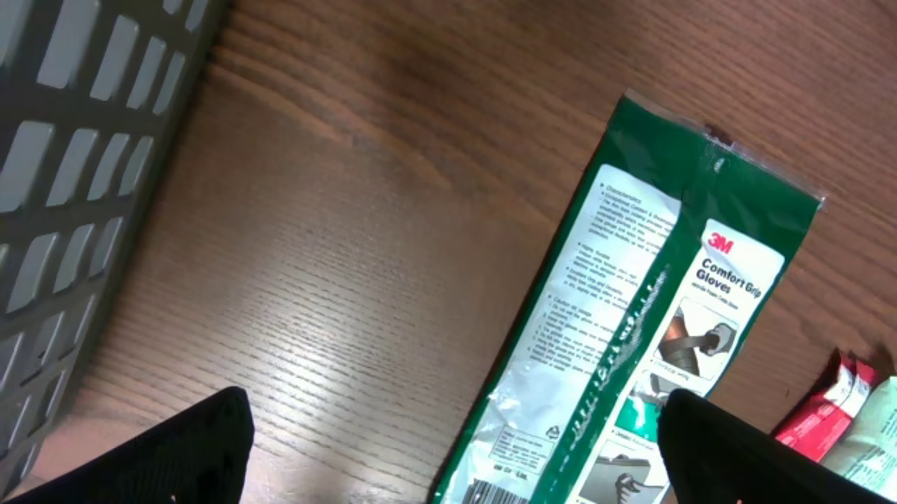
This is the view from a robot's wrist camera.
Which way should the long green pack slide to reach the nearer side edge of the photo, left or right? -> Right
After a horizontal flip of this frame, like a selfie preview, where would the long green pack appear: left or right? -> Left
